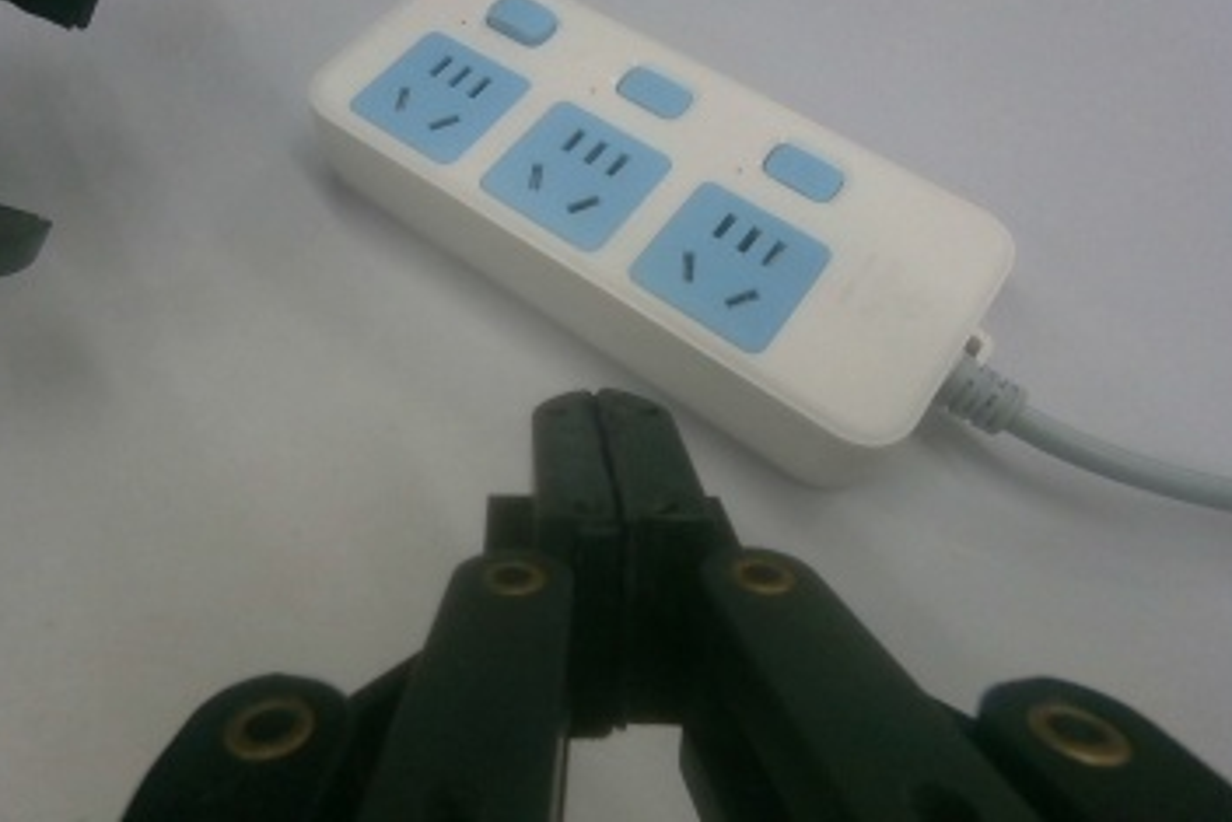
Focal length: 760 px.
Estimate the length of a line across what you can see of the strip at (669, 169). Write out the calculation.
Actual size ~ 7.4 cm
Opposite edges: (567, 328), (727, 81)
Apparent size = sqrt((727 - 567)**2 + (328 - 81)**2) = 294 px
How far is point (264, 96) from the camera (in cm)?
23.0
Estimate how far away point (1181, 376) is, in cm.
18.8
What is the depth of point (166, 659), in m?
0.16
